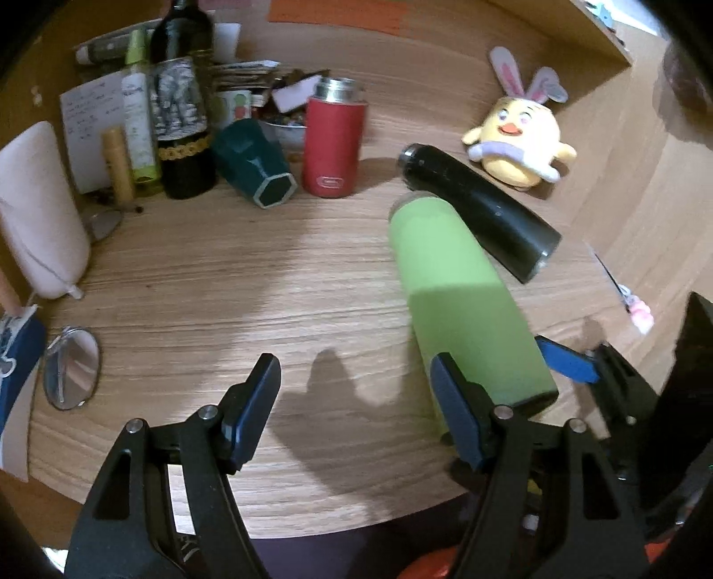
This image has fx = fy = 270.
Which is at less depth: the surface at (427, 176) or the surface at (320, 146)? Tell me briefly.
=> The surface at (320, 146), I think.
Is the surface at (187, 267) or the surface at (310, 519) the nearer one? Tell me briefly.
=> I'd say the surface at (310, 519).
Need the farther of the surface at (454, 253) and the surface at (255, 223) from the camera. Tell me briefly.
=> The surface at (255, 223) is further away.
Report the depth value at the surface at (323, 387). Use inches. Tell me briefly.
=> About 6.0 in.
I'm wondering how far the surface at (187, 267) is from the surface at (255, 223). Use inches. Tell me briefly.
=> Roughly 3.1 in.
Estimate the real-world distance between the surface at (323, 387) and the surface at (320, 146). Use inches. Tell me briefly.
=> It's about 8.6 in.
